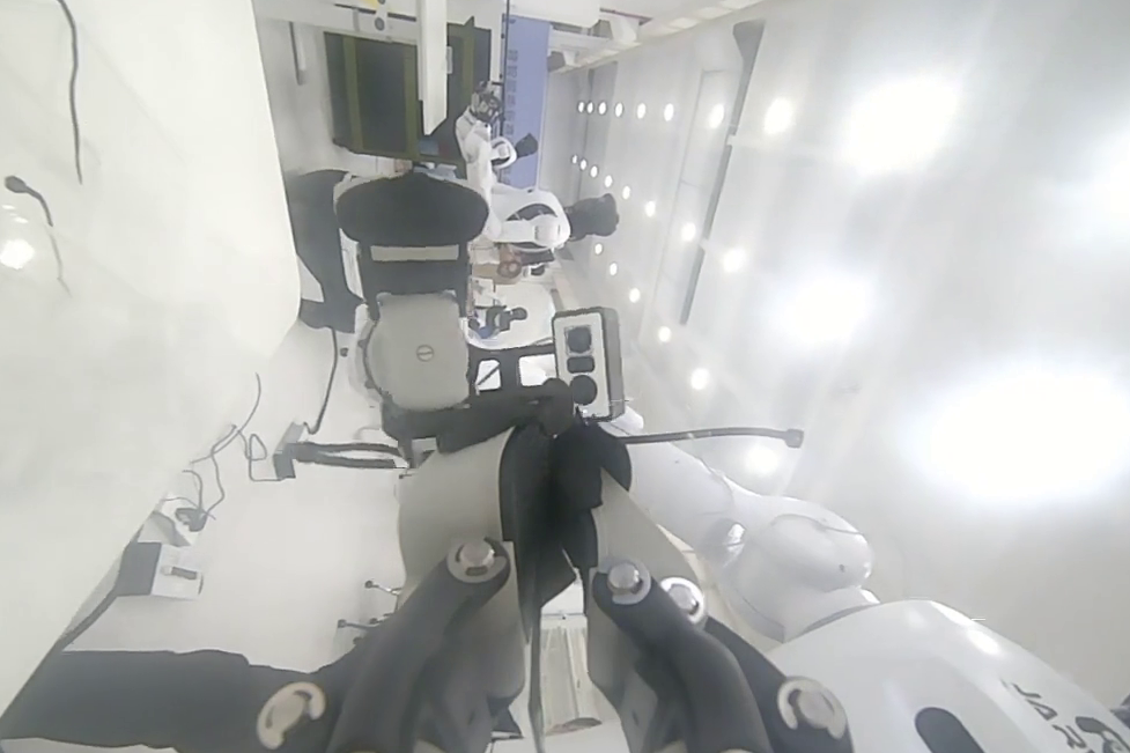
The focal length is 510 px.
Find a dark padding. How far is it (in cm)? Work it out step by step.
Location: (410, 209)
Edges: (335, 207), (487, 211)
Span in the image = sqrt((487 - 335)^2 + (211 - 207)^2) = 152 px
True span: about 5.5 cm
Distance = focal length * true span / span in the image = 510 * 5.5 / 152 = 18.5 cm
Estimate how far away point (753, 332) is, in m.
5.201
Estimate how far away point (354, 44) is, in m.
2.430
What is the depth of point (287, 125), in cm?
218.2
